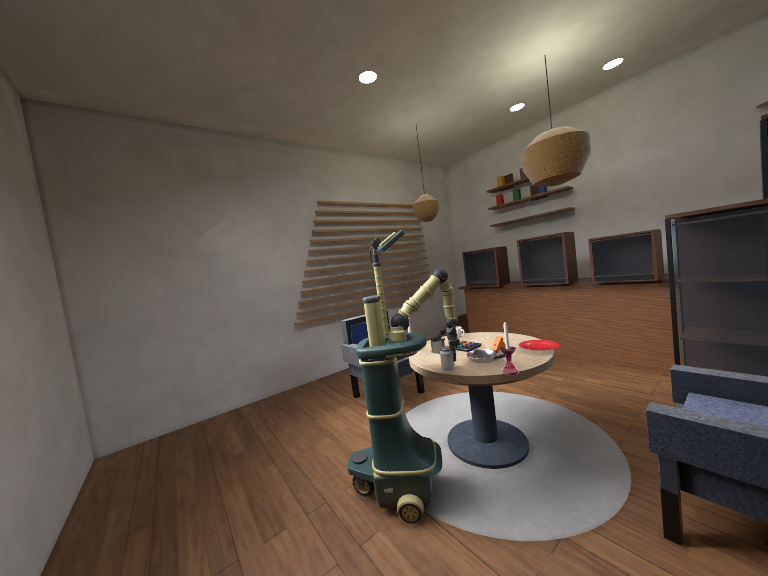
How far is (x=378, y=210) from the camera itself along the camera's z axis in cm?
491.4

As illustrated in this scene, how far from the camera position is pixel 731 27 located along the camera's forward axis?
9.427 ft

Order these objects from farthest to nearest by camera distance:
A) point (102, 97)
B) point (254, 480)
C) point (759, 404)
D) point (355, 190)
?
point (355, 190)
point (102, 97)
point (254, 480)
point (759, 404)

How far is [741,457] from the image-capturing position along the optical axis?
3.619 feet

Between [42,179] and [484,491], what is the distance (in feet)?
14.636

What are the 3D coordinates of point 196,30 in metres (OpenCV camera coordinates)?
(-1.400, -1.922, 2.131)

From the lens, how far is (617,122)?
369.9cm

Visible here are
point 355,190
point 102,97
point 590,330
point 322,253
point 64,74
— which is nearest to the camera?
point 64,74

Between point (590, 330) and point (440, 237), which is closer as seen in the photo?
point (590, 330)

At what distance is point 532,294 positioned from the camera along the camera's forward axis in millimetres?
3934

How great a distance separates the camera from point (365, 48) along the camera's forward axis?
2517mm

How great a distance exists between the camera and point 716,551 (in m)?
1.282

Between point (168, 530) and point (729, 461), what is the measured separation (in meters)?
2.932

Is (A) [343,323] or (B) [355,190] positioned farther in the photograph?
(B) [355,190]

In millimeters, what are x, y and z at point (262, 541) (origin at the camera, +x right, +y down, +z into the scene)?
(-696, 1452, 1636)

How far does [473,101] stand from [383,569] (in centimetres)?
447.7

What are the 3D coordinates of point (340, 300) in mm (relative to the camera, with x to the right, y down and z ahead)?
(-674, 194, 4422)

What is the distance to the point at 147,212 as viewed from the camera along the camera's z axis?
3.058 metres

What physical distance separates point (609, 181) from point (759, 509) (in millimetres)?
3901

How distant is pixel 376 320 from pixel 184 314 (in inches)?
105.71

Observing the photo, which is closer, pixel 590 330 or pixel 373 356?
pixel 373 356

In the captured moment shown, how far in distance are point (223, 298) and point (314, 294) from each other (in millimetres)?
1169

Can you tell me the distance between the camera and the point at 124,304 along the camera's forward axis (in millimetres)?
2927
